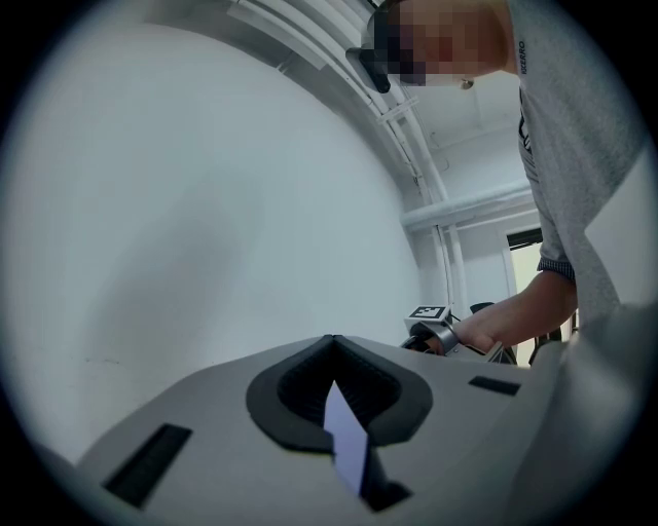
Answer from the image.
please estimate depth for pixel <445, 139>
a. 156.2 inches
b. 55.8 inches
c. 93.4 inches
b. 55.8 inches
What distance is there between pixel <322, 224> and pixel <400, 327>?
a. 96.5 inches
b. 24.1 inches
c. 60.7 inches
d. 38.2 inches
d. 38.2 inches
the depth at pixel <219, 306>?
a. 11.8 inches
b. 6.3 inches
a. 11.8 inches
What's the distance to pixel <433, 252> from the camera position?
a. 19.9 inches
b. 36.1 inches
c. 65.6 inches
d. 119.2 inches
c. 65.6 inches
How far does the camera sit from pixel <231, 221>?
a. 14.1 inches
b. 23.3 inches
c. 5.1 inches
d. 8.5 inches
a. 14.1 inches
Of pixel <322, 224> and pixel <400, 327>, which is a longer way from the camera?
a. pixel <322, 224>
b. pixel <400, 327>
b. pixel <400, 327>
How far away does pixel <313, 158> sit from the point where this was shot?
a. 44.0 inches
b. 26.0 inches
b. 26.0 inches
